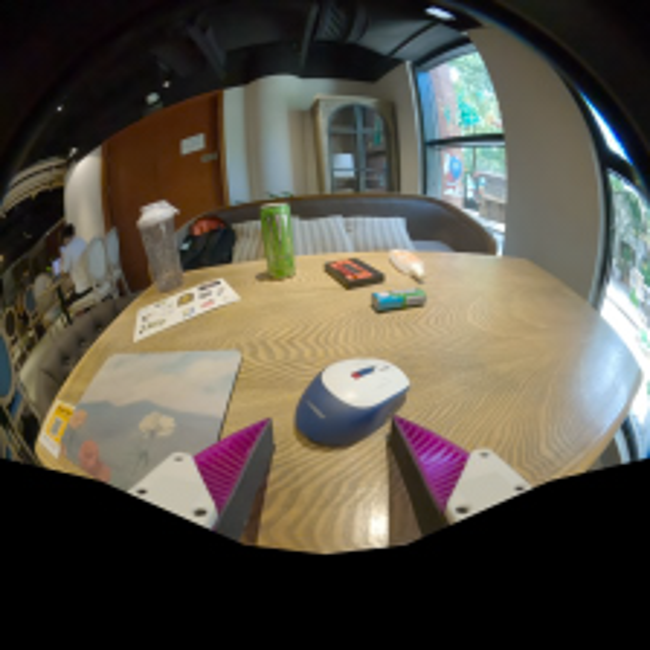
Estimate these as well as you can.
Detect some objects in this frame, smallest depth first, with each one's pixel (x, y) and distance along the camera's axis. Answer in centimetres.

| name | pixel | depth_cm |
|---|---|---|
| blue and white computer mouse | [346, 401] | 19.1 |
| floral mouse pad | [137, 410] | 21.8 |
| clear plastic cup | [158, 219] | 43.1 |
| white sticker sheet | [181, 306] | 44.5 |
| green drink can | [277, 230] | 45.5 |
| black and red box | [352, 274] | 46.8 |
| white plastic bottle | [407, 262] | 50.2 |
| striped pillow | [314, 236] | 125.4 |
| black backpack | [213, 248] | 126.5 |
| striped pillow | [367, 233] | 127.4 |
| striped pillow | [248, 236] | 138.1 |
| brown leather sofa | [428, 219] | 140.0 |
| wooden cabinet | [355, 134] | 207.1 |

